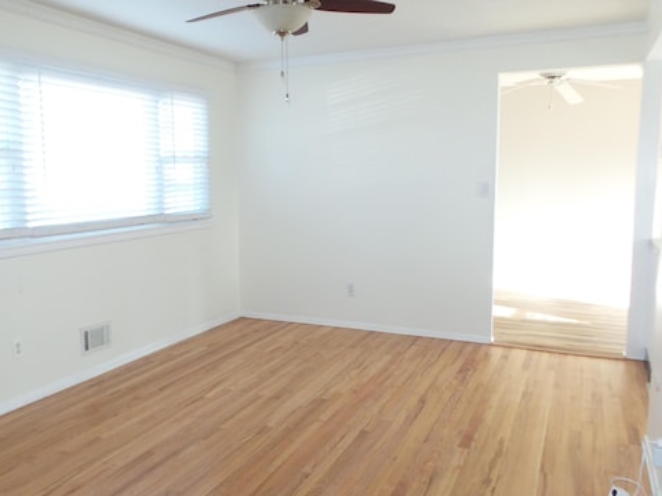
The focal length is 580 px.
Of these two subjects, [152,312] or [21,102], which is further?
[152,312]

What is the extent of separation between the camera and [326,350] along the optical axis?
193 inches

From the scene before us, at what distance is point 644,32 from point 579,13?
0.70 metres

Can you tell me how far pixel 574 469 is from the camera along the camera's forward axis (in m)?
2.98

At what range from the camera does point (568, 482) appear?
284 cm

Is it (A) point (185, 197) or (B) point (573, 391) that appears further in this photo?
(A) point (185, 197)

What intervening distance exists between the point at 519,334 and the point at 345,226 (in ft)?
6.11

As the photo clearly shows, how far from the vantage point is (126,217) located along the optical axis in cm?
445

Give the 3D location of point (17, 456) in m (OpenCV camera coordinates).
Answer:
(-1.64, 1.09, 2.94)

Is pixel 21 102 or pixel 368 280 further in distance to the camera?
pixel 368 280

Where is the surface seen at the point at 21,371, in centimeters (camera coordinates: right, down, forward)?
(-197, 79, 358)

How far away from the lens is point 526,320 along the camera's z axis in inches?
234

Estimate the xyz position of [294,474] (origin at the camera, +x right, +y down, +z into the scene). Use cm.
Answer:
(-18, 111, 285)

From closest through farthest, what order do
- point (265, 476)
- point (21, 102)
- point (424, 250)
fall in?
point (265, 476) → point (21, 102) → point (424, 250)

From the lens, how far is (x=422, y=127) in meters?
5.20

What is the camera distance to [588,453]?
315 cm

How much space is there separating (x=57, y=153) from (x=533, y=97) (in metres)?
5.80

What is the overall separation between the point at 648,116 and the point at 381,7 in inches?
109

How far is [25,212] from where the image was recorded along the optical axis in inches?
141

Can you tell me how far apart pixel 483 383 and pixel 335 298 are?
6.22 feet

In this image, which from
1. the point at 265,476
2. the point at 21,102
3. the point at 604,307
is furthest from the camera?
the point at 604,307

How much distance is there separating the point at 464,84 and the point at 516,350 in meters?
2.27

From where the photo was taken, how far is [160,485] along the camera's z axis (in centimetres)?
272
